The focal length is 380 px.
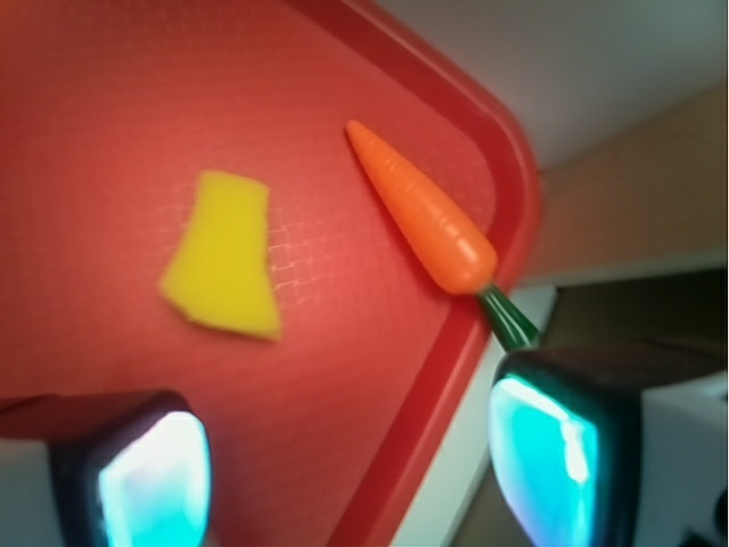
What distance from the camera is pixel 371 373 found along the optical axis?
17.7 cm

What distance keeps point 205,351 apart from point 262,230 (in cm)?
5.8

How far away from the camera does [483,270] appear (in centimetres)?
16.8

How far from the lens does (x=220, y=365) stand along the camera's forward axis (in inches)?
6.25

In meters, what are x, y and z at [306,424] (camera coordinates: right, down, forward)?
(-0.018, 0.065, 0.167)

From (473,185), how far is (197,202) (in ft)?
0.464

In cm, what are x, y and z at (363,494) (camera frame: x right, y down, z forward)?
(0.8, 9.6, 16.5)

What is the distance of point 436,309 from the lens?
0.620 feet

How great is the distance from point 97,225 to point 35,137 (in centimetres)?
4.8

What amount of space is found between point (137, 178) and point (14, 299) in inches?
2.75

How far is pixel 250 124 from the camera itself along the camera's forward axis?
17.4 centimetres

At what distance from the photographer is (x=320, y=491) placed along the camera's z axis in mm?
164

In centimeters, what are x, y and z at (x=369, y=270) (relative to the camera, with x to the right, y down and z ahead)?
(1.1, -0.4, 18.2)

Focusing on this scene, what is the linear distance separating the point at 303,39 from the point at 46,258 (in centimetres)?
15.9

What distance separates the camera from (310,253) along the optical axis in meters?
0.174

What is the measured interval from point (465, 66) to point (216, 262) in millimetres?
165

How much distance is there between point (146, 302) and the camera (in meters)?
0.154

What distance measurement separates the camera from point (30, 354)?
0.140 meters
